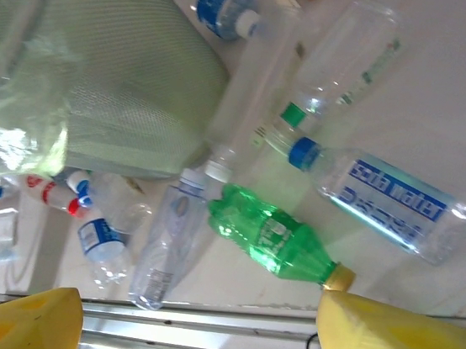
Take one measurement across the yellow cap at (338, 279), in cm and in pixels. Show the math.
Actual size: about 1.8 cm
Edges: (330, 274), (348, 286)
Size in the image = sqrt((348 - 330)^2 + (286 - 274)^2) = 22 px
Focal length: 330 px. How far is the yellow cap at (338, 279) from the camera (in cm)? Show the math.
Distance from the camera = focal length * actual size / size in the image = 330 * 1.8 / 22 = 27.0 cm
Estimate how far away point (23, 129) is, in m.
0.236
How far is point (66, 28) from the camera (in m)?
0.211
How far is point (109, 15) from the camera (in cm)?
24.8
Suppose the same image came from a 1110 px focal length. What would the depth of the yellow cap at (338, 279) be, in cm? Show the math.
Distance from the camera = focal length * actual size / size in the image = 1110 * 1.8 / 22 = 90.8 cm
